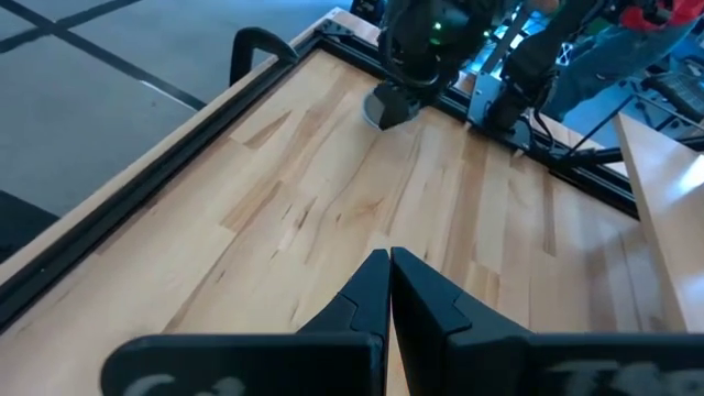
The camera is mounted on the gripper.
What depth does the camera see the spot at (295,98) at?

545 millimeters

Estimate depth: the spot at (638,205).

408 millimeters

Give me the range from the camera to the spot at (361,152).

521 millimeters

